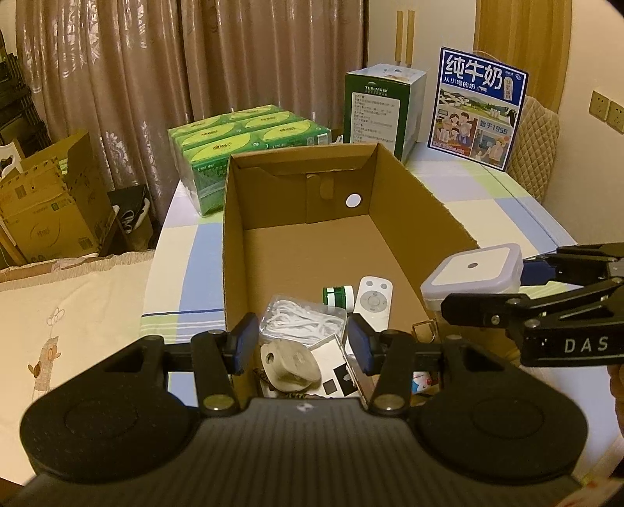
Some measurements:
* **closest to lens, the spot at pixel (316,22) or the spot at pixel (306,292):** The spot at pixel (306,292).
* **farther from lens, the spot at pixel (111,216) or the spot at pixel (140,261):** The spot at pixel (111,216).
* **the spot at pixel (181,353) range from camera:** 4 inches.
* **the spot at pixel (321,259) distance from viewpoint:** 16 inches.
